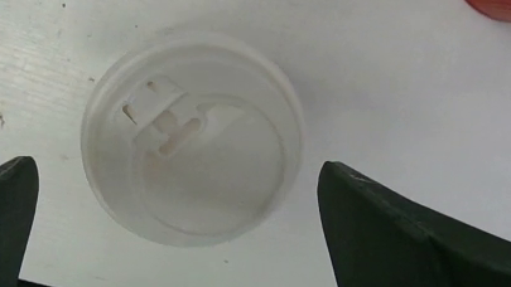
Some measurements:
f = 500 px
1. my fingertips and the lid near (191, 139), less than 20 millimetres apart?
No
